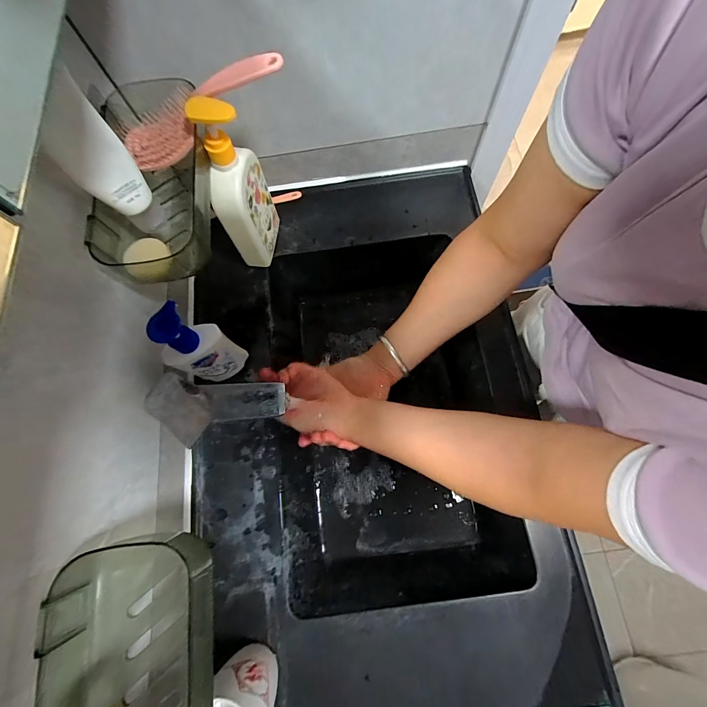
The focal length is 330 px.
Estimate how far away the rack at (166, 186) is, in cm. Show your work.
Opposite edges: (148, 80), (147, 284)
True size across the line of sight ~ 24.3 cm
Size in pixels = sqrt((148 - 147)**2 + (284 - 80)**2) = 204 px
Distance = focal length * true size / size in pixels = 330 * 24.3 / 204 = 39.3 cm
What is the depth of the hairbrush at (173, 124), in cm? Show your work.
Opposite edges: (135, 164), (279, 53)
True size across the line of sight ~ 20.6 cm
Size in pixels = sqrt((279 - 135)**2 + (164 - 53)**2) = 182 px
Distance = focal length * true size / size in pixels = 330 * 20.6 / 182 = 37.4 cm
